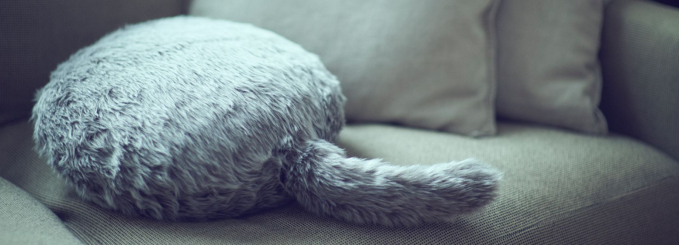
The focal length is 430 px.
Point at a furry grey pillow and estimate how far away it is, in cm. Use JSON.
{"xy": [225, 132], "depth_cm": 44.2}
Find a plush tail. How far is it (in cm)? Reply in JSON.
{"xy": [386, 187], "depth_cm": 44.4}
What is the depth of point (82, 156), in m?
0.45
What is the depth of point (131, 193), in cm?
44.7
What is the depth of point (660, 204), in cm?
58.7
